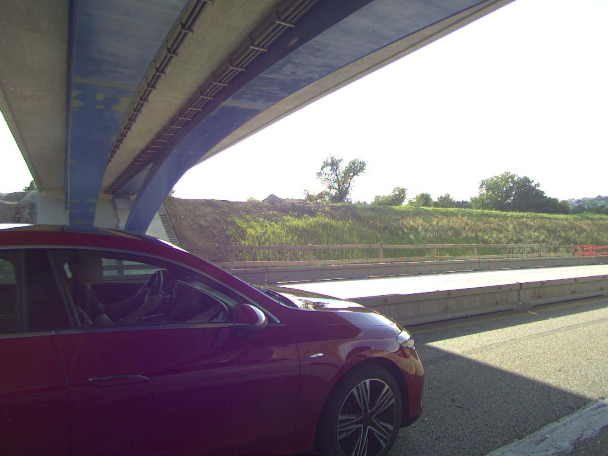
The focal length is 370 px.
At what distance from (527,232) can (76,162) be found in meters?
86.4

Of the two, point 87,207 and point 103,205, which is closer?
point 87,207

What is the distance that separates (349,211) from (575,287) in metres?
54.7

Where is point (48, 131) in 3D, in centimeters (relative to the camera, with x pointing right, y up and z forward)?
(-1396, 507, 1973)

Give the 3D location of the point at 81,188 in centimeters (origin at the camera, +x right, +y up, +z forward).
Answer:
(-1623, 275, 2650)

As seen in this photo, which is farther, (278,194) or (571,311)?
(278,194)

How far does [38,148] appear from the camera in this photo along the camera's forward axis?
2364 centimetres

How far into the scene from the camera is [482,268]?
56.6ft

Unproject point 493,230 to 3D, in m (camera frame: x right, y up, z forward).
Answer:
(38.28, -0.48, 77.77)

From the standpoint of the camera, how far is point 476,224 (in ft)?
254

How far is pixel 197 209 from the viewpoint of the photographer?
1922 inches

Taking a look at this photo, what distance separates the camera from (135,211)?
1326 inches

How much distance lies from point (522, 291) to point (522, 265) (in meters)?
13.3

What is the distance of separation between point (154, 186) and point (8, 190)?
89.7 ft

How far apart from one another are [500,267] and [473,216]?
6862 centimetres

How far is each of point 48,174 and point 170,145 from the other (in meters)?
20.6

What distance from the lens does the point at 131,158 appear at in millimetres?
27981

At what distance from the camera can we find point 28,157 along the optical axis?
1035 inches

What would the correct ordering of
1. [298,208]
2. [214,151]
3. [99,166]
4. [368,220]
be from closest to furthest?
1. [99,166]
2. [214,151]
3. [298,208]
4. [368,220]

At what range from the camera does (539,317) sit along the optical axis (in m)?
6.87

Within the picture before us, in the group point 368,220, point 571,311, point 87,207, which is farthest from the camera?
point 368,220

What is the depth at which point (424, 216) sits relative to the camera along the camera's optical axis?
236 ft
